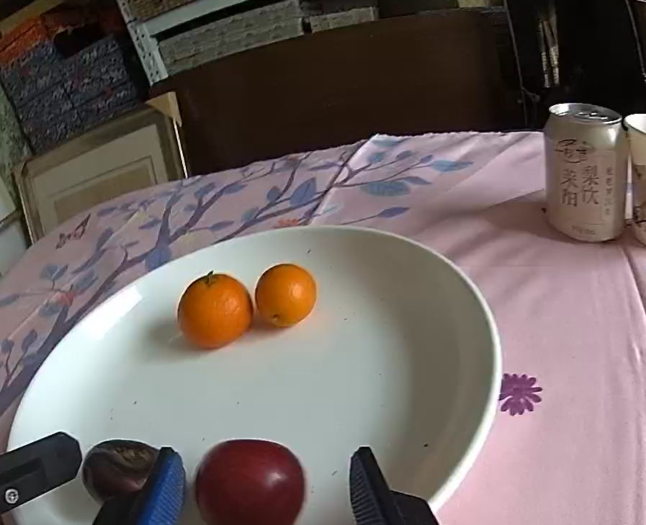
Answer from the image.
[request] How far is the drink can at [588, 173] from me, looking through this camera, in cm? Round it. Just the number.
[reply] 26
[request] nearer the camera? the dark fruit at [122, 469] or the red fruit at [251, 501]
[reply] red fruit
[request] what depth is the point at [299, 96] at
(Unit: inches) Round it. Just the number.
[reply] 42
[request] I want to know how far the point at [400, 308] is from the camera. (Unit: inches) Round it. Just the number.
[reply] 10
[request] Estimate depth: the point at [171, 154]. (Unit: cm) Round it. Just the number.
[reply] 113
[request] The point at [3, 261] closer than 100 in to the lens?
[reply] yep
